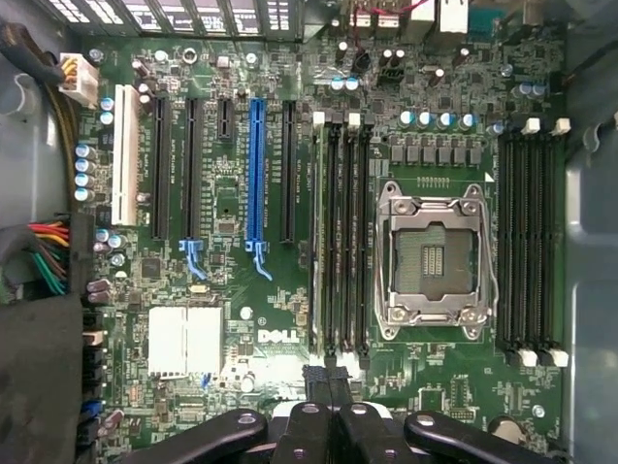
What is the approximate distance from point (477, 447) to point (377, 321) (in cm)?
16.7

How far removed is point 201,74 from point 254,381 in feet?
0.67

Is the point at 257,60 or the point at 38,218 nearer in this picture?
the point at 38,218

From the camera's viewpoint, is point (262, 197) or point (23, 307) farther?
point (262, 197)

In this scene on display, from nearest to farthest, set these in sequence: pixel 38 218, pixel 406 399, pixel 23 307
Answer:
pixel 23 307 < pixel 38 218 < pixel 406 399

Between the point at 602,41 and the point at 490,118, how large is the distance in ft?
0.23

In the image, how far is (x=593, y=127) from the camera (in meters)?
0.24

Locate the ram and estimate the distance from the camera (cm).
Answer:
(317,232), 24.5 cm

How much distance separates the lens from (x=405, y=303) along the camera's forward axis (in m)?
0.24

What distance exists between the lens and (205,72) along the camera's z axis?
0.818 feet

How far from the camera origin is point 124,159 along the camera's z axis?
230 mm

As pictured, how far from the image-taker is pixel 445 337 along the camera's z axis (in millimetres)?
251

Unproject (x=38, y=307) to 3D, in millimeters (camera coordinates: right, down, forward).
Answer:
(-131, 36, 182)

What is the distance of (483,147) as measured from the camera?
256 millimetres

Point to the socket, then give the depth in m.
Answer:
[427,259], 0.249 m

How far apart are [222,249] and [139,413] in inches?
4.64

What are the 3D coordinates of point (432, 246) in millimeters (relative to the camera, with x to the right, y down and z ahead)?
(80, 9, 249)

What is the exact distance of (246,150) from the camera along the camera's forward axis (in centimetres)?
24.9

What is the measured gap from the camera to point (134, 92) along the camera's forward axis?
0.24m
